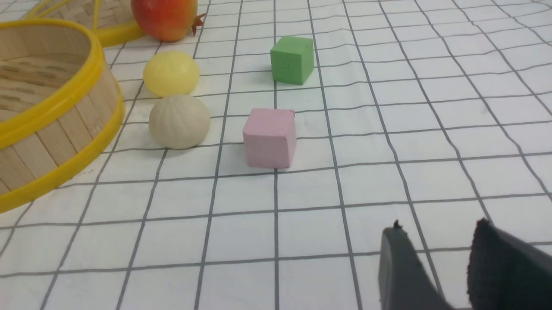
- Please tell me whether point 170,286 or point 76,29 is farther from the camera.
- I'd go with point 76,29.
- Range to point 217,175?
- About 31.7 centimetres.
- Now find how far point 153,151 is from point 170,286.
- Best guess: 13.8 centimetres.
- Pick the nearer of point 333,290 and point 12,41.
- Going with point 333,290.
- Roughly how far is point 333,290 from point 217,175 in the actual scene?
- 13.4 centimetres
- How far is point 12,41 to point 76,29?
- Best guess: 9.0 centimetres.
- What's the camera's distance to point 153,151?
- Roughly 34.6 centimetres.
